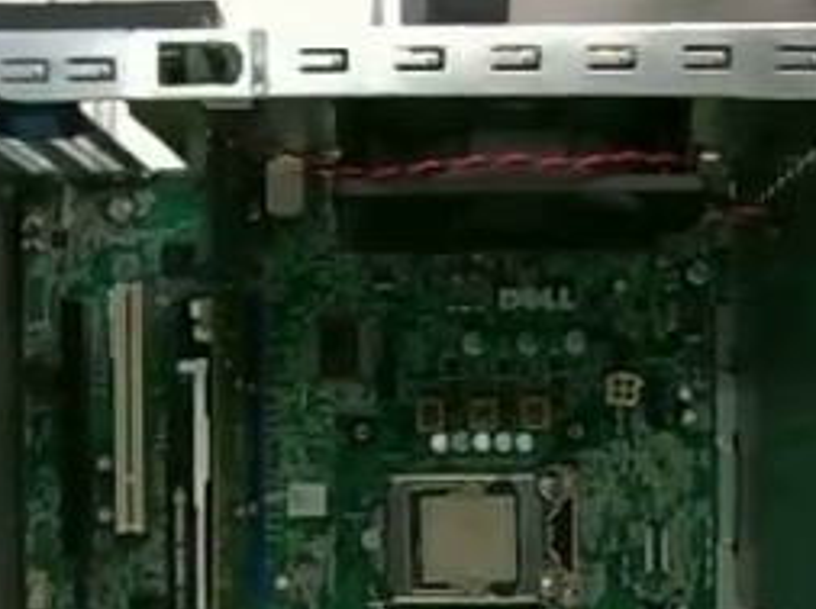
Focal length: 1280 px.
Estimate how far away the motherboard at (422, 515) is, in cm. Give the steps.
Physical size ≈ 24.2 cm
Edges: (28, 519), (718, 513)
Size in the image = √((718 − 28)² + (519 − 513)²) = 690 px
Distance = focal length × physical size ÷ size in the image = 1280 × 24.2 ÷ 690 = 44.9 cm
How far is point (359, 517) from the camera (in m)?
0.449
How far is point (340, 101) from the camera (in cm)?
29.5
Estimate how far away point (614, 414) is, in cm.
44.9
